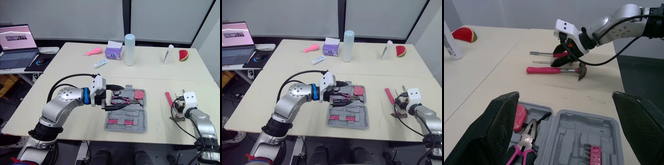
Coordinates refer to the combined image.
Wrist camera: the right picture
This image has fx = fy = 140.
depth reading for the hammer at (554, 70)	0.396 m
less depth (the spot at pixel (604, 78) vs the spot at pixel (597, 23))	The spot at pixel (597, 23)
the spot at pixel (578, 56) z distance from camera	0.371 m
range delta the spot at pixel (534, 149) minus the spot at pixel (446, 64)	-0.228 m
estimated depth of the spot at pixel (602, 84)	0.368 m
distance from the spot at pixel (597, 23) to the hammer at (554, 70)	0.165 m
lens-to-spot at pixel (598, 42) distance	0.339 m
